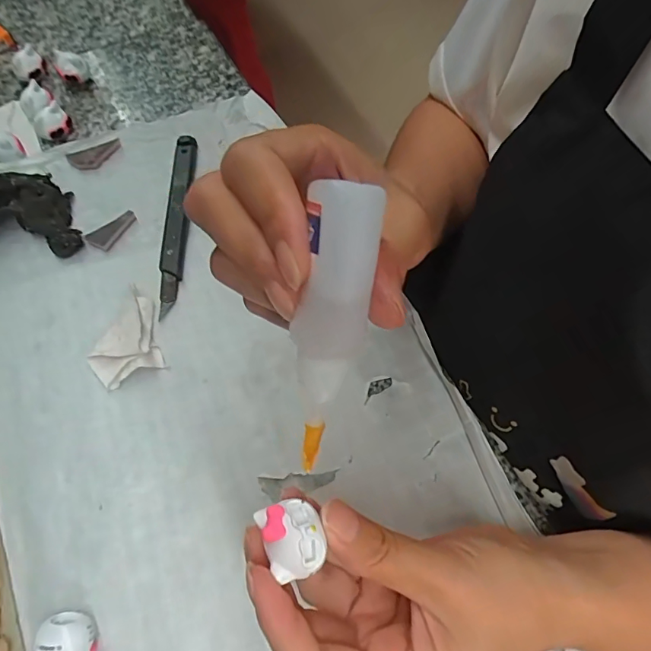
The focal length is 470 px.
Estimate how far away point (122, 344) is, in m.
0.274
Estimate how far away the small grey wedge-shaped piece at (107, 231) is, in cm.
31.9
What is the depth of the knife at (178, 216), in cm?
32.1
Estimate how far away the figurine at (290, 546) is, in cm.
15.9
